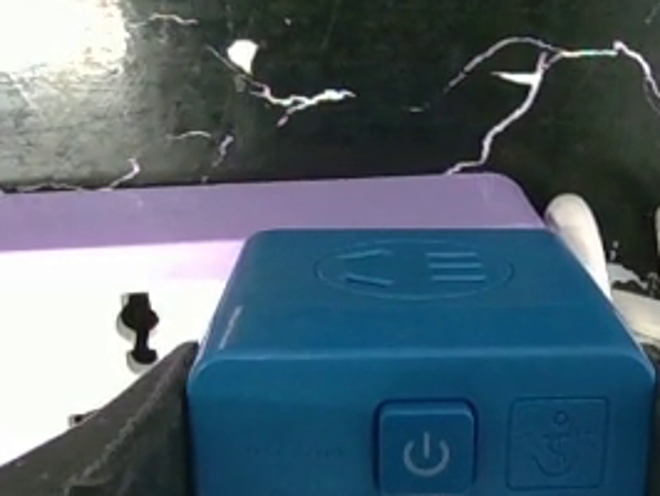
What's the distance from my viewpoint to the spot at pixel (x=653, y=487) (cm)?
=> Estimated at 11.4 cm.
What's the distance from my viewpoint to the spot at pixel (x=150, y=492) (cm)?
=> Estimated at 10.1 cm.
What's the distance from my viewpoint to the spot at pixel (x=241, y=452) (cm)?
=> Estimated at 11.5 cm.
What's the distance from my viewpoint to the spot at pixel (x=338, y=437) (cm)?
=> Estimated at 11.5 cm.
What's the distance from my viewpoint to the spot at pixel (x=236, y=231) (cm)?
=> Estimated at 18.1 cm.
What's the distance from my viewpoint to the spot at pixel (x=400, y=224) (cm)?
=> Estimated at 18.1 cm.
